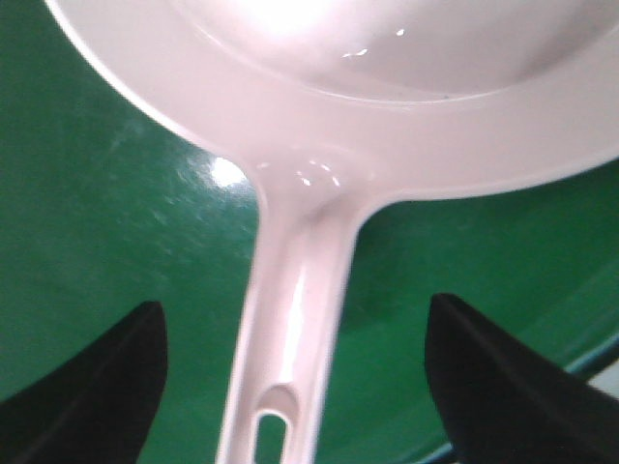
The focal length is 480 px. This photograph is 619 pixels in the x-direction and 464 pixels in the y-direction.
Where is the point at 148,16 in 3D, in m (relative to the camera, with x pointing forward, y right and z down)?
(0.175, -0.054, -0.071)

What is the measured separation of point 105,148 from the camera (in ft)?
0.747

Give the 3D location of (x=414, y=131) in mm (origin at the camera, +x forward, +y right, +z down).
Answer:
(162, 40, -27)

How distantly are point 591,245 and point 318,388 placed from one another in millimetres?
132

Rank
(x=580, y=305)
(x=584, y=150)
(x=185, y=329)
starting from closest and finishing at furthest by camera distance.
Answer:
(x=584, y=150) → (x=580, y=305) → (x=185, y=329)

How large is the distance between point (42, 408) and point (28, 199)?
20.2 cm

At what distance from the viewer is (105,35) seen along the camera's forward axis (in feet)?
0.501

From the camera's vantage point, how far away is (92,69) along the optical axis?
0.213 metres

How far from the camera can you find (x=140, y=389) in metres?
0.107

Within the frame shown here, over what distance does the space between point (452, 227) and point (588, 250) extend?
0.179 ft

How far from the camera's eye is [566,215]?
19.4 cm

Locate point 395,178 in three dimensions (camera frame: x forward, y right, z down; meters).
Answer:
(0.138, 0.028, -0.010)

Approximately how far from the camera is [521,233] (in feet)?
0.660

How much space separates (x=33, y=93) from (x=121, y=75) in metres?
0.107

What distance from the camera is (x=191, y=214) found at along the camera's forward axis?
231mm

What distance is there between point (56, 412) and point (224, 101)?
0.114 meters

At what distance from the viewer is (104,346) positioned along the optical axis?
0.319ft

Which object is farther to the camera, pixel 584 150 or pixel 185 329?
pixel 185 329

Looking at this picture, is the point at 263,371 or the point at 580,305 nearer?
the point at 263,371

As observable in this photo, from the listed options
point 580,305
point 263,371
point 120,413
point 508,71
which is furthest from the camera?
point 580,305

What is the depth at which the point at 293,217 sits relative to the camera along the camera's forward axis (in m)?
0.138

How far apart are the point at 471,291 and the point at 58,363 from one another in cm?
24.4

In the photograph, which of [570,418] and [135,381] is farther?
[135,381]
